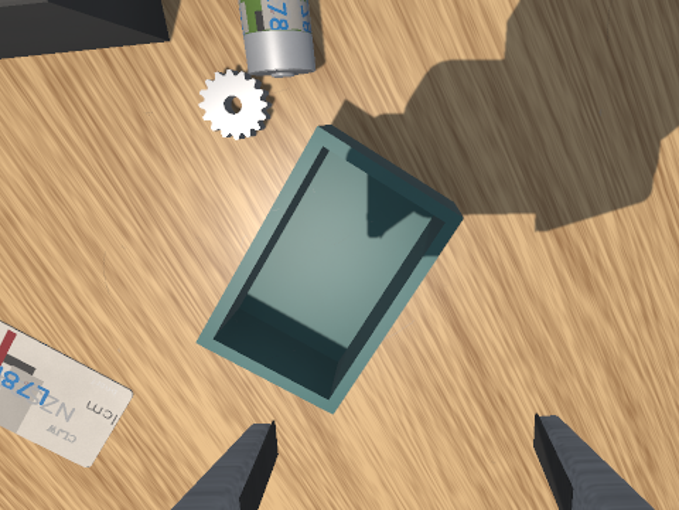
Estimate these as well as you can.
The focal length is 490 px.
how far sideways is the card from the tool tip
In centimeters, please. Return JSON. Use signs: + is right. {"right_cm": -18}
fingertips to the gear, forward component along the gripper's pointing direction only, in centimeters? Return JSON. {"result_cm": 11}
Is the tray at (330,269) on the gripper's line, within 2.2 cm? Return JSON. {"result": false}
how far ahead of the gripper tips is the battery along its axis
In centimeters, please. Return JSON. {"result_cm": 9}
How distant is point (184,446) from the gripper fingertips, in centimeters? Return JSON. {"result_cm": 19}
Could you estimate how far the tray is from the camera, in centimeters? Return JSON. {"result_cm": 23}
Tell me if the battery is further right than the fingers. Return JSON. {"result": false}
